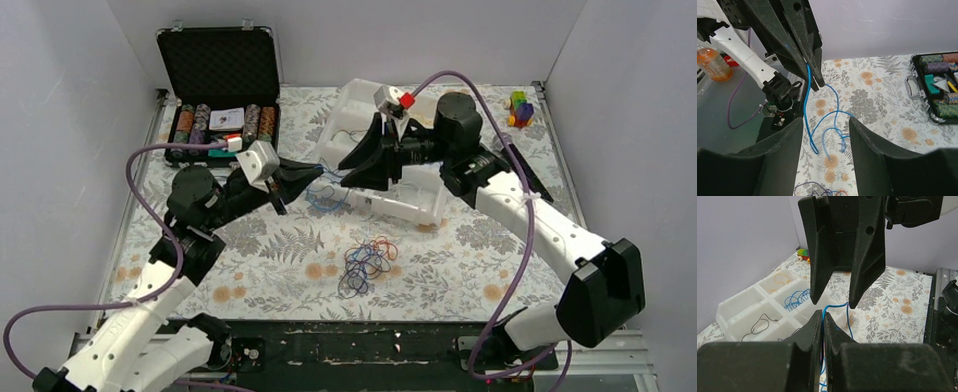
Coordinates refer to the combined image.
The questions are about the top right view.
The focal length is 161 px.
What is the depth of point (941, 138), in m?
0.438
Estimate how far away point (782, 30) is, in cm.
15.5
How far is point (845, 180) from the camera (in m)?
0.412
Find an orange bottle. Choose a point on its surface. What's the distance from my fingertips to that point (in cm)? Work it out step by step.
Where the fingertips would meet: at (826, 120), depth ~ 14.9 cm
Orange bottle: at (713, 63), depth ~ 69.8 cm
Forward = object depth - fingertip depth = 69.8 - 14.9 = 54.9 cm
Right of the fingertips ~ -50.2 cm
Down from the fingertips ~ -17.9 cm
Straight-line distance = sqrt(forward**2 + right**2 + down**2) = sqrt(54.9**2 + (-50.2)**2 + (-17.9)**2) = 76.5 cm
